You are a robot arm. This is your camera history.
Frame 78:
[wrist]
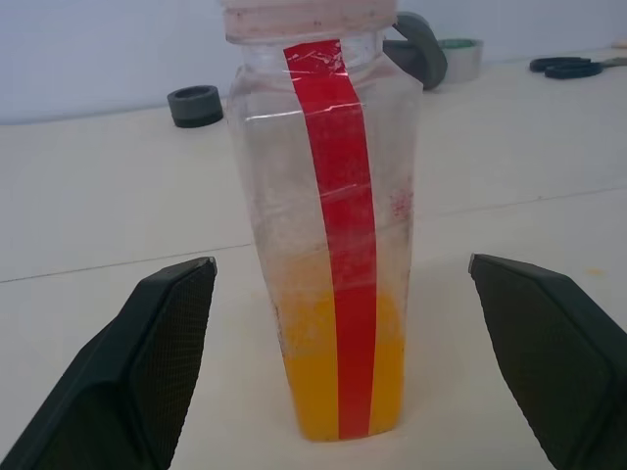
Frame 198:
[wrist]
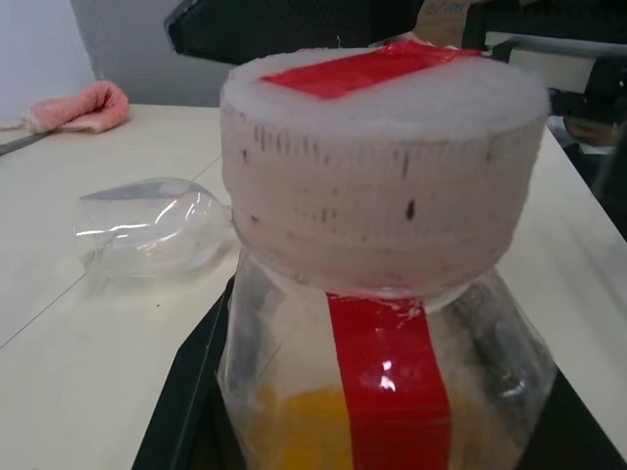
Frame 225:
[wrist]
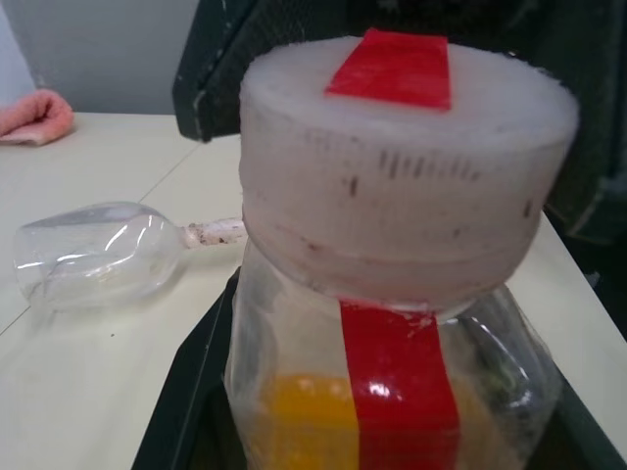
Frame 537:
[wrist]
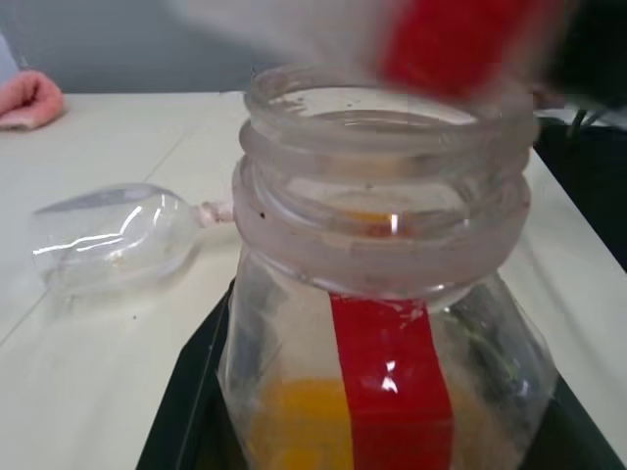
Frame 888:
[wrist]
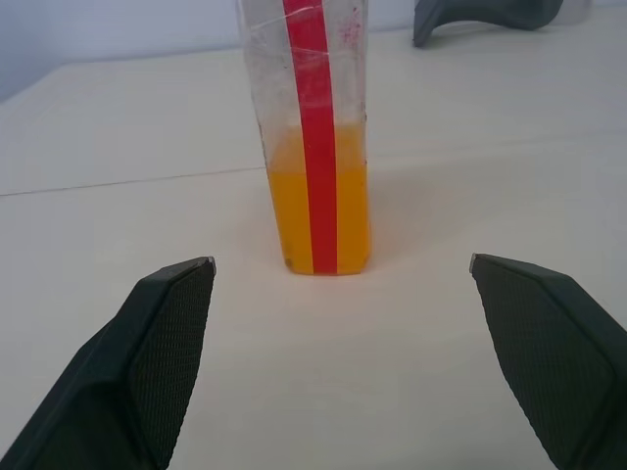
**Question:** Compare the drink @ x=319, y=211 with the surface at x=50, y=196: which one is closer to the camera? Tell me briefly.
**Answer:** It's the drink @ x=319, y=211.

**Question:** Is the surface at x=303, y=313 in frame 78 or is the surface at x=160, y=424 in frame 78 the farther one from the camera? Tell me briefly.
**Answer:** The surface at x=303, y=313 in frame 78 is farther.

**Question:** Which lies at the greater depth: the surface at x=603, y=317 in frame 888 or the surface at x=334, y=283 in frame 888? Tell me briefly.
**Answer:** The surface at x=334, y=283 in frame 888 is the more distant one.

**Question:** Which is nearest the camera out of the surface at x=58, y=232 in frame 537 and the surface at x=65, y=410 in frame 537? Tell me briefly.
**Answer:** Going with the surface at x=65, y=410 in frame 537.

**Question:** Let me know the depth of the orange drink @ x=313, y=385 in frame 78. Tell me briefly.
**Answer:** That's 5.1 in.

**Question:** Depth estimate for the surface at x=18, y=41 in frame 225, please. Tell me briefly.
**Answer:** It's 26.1 in away.

